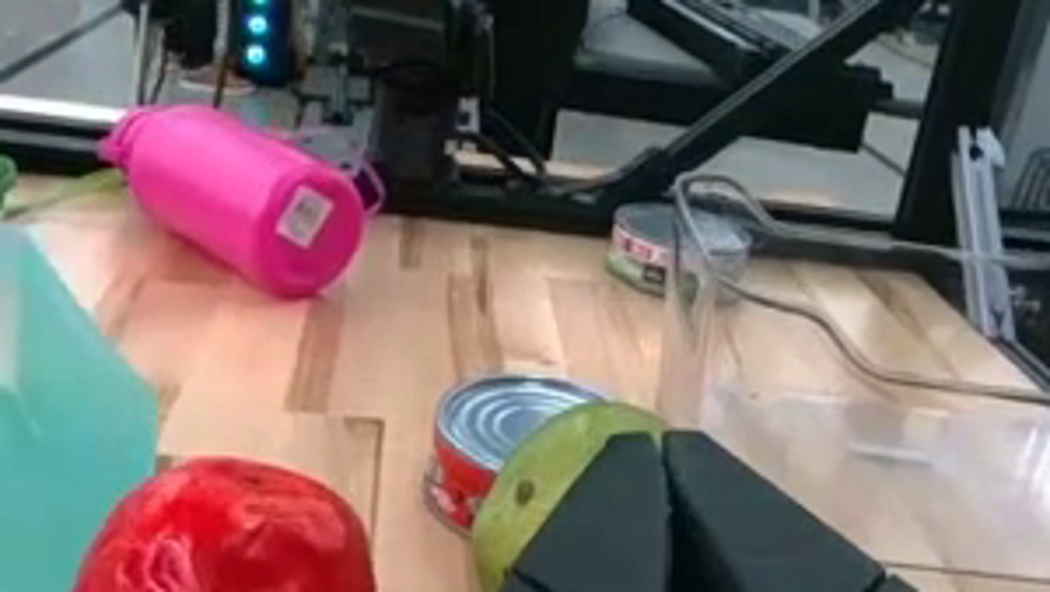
**Question:** Keeping the pink bottle at 257,201 visible while masking the can at 491,411, from which side of the image should a card slide in: left or right?
**Answer:** right

**Question:** Tapping the can at 491,411 on its right side as the camera sees it: will that move the can at 491,411 away from the pink bottle at 257,201?
**Answer:** no

**Question:** If you swept your eyes up from the bottom edge of the picture, which of the pink bottle at 257,201 or the can at 491,411 would you come to first?
**Answer:** the can

